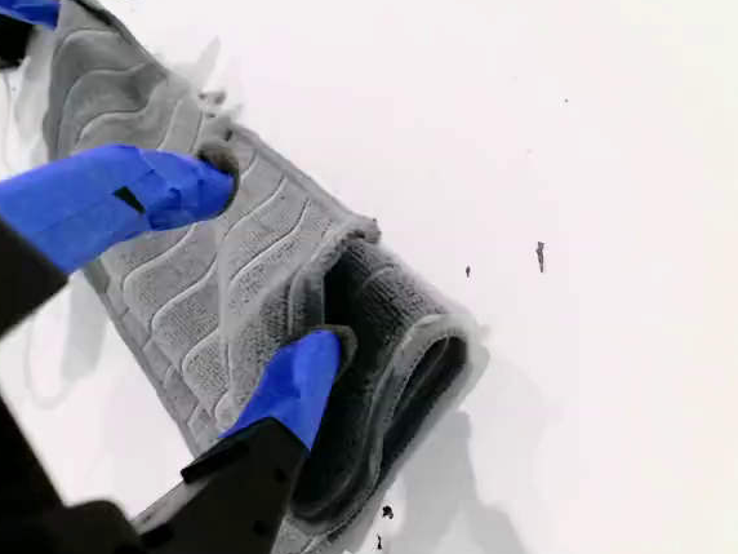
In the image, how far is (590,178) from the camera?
161mm

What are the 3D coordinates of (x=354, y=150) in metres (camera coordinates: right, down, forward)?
(-0.005, -0.046, 0.212)

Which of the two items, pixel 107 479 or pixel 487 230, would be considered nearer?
pixel 487 230

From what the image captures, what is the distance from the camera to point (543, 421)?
0.16 metres

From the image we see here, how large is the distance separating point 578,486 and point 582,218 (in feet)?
0.23

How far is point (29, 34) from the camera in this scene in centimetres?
40.0

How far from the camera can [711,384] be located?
0.14 m

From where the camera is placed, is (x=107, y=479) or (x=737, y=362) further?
(x=107, y=479)

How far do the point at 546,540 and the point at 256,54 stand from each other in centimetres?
22.0

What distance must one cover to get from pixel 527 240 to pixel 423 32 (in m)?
0.09

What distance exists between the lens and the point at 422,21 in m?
0.21

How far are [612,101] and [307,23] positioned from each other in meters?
0.14

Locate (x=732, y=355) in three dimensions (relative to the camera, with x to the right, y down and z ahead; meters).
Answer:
(0.084, 0.018, 0.135)

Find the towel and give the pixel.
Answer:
(142, 298)

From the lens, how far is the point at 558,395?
0.511ft

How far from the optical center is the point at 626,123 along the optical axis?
158mm

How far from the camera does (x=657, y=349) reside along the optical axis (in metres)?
0.14

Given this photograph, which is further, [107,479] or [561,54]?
[107,479]
